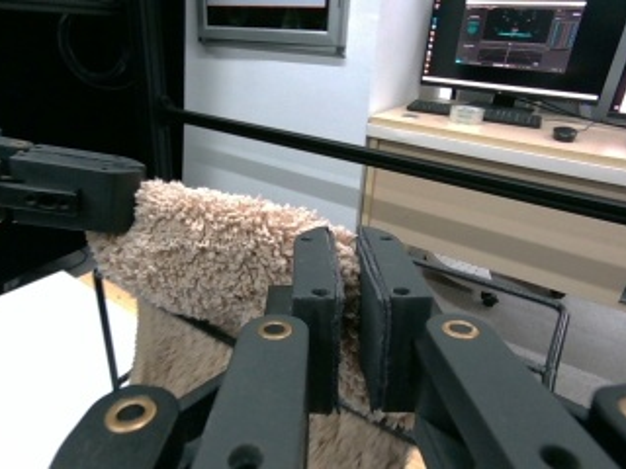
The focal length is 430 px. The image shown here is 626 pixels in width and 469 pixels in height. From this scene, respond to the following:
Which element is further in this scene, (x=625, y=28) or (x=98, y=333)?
(x=625, y=28)

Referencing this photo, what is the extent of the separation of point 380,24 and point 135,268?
1.30 metres

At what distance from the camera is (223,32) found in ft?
5.04

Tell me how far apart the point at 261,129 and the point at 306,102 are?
0.928ft

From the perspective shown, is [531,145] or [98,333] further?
[531,145]

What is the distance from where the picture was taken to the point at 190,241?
14.3 cm

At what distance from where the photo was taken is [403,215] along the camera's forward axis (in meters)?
1.48

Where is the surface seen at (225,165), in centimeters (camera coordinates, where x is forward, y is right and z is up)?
(181.4, -37.3, 29.8)

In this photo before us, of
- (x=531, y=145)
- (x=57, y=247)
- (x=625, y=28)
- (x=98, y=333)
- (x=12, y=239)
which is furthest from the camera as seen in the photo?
(x=57, y=247)

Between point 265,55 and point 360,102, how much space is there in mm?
410

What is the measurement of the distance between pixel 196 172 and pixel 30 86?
0.76 meters

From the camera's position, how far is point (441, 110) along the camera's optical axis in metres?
1.46

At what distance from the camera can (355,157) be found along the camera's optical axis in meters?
1.10

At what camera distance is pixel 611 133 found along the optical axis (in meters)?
1.31

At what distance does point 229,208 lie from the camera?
0.15 meters

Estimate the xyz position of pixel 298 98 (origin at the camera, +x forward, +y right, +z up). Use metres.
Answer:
(1.475, -0.051, 0.473)

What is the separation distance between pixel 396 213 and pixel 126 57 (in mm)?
1081

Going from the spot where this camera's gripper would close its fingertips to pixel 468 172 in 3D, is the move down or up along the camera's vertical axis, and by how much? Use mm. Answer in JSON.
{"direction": "up", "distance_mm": 146}

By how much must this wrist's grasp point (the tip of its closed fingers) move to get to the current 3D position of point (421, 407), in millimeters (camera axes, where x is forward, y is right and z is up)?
(-35, 13, -23)

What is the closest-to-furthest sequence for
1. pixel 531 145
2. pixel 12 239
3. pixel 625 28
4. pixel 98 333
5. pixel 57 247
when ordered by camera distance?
pixel 98 333 → pixel 531 145 → pixel 625 28 → pixel 12 239 → pixel 57 247

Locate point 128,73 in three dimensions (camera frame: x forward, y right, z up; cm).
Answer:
(148.3, -65.4, 57.1)

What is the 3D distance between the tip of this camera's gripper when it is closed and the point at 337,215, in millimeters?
1472

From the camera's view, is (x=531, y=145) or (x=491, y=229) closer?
(x=531, y=145)

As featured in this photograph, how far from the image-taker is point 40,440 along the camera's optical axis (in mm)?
403

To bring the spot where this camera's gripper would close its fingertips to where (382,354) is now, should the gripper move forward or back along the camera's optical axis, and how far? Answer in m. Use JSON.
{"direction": "back", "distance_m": 0.031}

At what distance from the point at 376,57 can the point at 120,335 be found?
1103 mm

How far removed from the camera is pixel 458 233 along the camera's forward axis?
1.39 m
